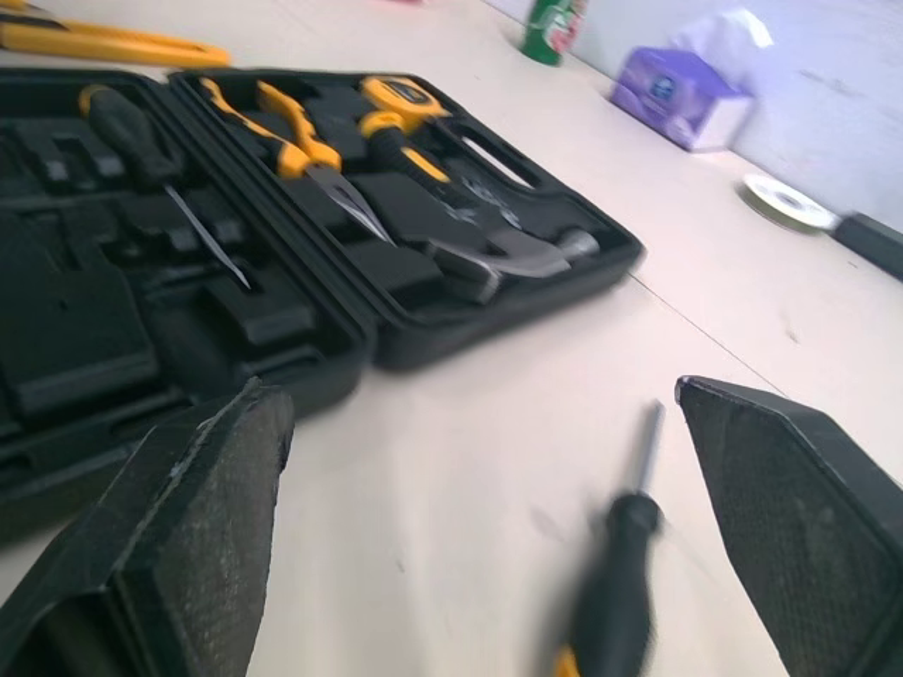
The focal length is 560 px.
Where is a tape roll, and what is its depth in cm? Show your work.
Location: (772, 198)
Edge pixels: (742, 184), (832, 229)
Size in pixels = √((832 - 742)² + (229 - 184)²) = 101 px
Real size ≈ 9.0 cm
Distance = focal length · real size / size in pixels = 560 · 9.0 / 101 = 49.9 cm
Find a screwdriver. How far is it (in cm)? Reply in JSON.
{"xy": [120, 123], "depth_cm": 25.8}
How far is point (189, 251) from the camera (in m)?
0.222
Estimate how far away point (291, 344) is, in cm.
20.8
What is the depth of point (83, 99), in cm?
26.9
